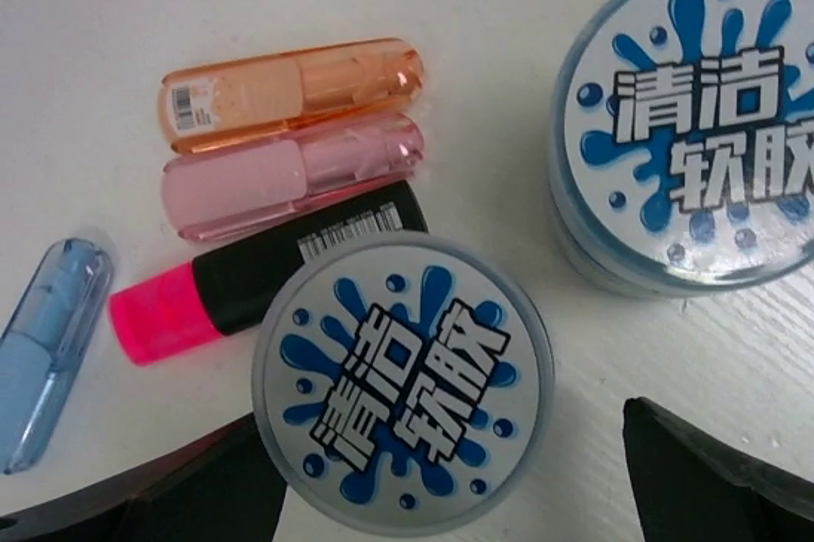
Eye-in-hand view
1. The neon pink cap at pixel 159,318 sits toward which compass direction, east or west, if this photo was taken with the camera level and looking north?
west
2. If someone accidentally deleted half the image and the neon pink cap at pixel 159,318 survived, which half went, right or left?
right
